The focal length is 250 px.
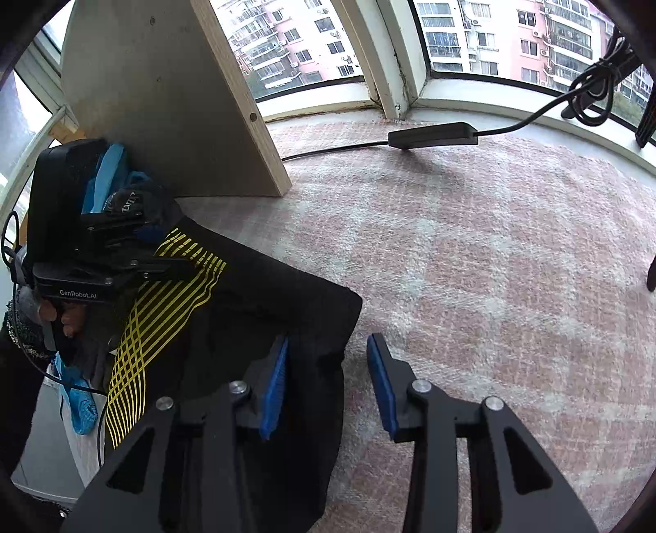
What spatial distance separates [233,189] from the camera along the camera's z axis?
0.743 feet

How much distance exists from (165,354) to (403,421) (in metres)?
0.184

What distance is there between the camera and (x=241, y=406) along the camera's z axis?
7.1cm

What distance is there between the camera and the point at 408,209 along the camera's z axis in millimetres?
154

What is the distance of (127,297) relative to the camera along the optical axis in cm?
16.5

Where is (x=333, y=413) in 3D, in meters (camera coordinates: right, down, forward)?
(0.002, 0.068, 0.108)

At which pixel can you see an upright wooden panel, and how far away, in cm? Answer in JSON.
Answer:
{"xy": [172, 107], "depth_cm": 15.8}

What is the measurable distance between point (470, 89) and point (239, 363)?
0.294 metres

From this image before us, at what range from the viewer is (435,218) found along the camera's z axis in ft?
0.473

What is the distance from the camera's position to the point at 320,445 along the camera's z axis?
0.334 feet

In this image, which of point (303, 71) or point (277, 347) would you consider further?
point (303, 71)

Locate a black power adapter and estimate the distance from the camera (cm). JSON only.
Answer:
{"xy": [432, 135], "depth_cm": 14.0}

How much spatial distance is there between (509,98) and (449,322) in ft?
0.700

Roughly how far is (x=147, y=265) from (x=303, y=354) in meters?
0.128

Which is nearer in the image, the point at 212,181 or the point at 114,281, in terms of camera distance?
the point at 114,281

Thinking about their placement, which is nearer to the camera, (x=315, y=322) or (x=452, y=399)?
(x=452, y=399)

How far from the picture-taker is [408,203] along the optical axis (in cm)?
15.6

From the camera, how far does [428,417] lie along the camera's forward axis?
0.061 metres

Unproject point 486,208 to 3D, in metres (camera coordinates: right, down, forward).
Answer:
(0.099, -0.040, 0.133)
